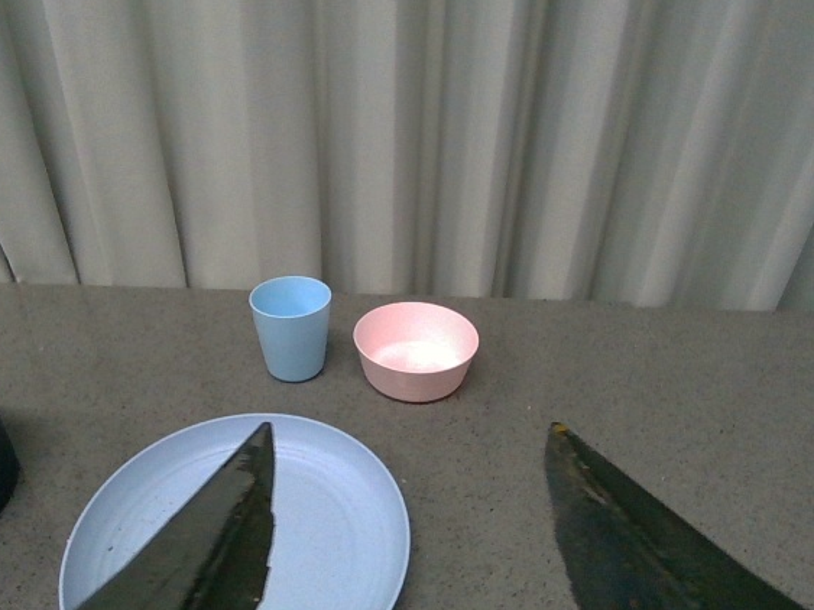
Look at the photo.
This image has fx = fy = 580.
If the gripper moves 87 mm in the direction it points, is it still short of the plate at (340, 547), or not? Yep
Please report the left/right offset of the plate at (340, 547) from the gripper. No need to be exact. Roughly 17 mm left.
